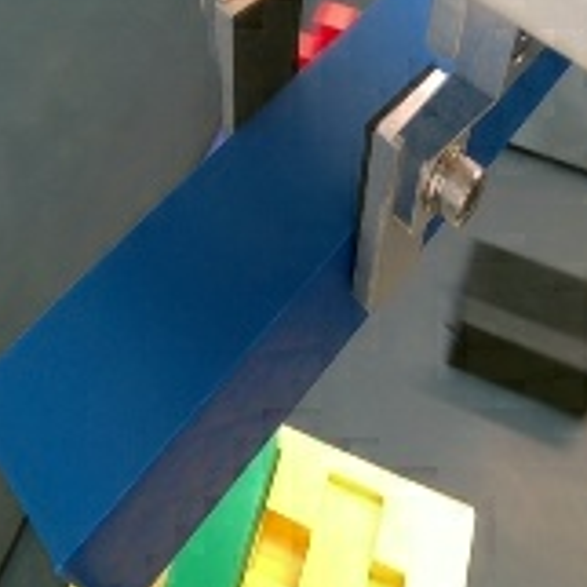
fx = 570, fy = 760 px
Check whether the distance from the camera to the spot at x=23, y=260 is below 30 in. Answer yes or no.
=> Yes.
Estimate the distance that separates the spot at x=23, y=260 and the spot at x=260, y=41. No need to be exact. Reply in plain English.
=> Close to 14 in.
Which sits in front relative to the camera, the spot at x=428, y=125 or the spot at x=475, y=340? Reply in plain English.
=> The spot at x=428, y=125 is nearer.
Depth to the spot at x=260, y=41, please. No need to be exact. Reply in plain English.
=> The depth is 6 in.
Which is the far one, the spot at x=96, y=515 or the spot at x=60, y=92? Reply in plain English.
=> It's the spot at x=60, y=92.
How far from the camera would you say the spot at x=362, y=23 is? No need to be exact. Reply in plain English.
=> About 7 in.
